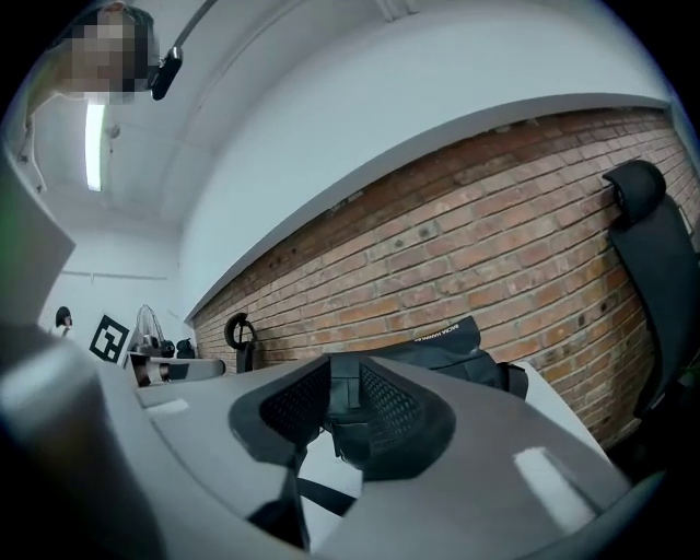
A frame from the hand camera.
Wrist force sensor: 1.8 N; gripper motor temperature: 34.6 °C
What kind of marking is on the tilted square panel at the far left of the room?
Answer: A black-and-white blocky marker pattern
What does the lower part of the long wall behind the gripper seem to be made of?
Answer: Brick
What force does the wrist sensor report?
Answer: 1.8 N
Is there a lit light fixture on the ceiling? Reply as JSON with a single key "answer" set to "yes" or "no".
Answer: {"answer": "yes"}
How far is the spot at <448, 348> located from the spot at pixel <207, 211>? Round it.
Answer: ~176 centimetres
